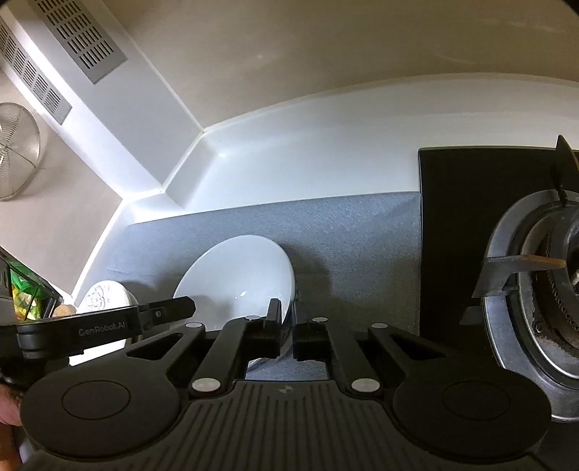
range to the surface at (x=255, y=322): 99 mm
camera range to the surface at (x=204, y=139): 466 mm
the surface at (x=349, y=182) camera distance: 302 mm
